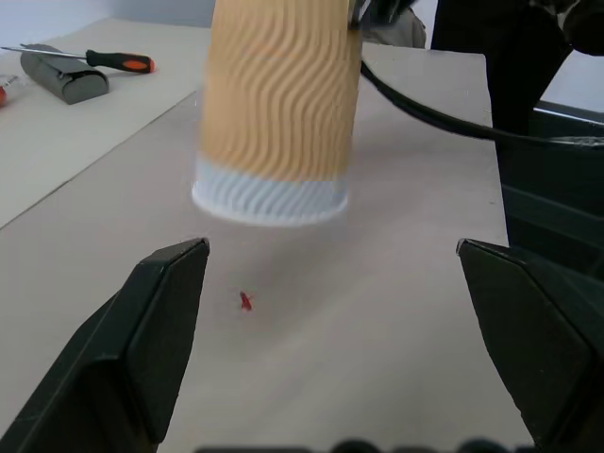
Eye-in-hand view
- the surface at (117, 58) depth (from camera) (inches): 22
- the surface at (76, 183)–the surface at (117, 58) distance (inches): 12
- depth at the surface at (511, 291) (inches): 3
